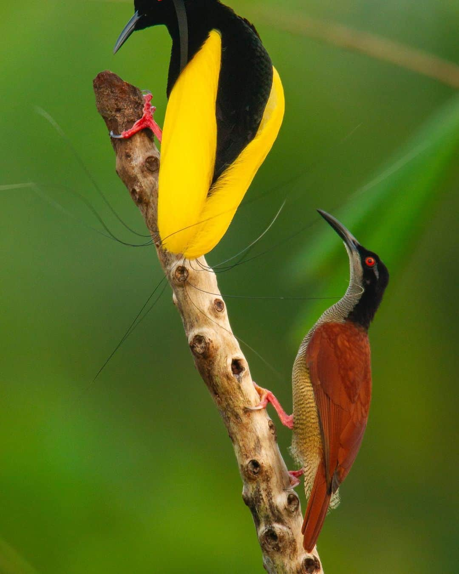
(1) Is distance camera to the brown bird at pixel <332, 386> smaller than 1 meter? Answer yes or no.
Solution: yes
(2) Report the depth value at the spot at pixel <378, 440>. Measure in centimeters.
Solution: The spot at pixel <378, 440> sits about 110.4 centimeters away.
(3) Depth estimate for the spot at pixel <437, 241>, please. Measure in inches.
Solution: 39.9 inches.
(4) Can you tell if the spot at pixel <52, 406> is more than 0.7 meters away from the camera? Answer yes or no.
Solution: yes
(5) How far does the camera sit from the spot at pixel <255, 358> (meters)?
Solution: It's 1.063 meters away.
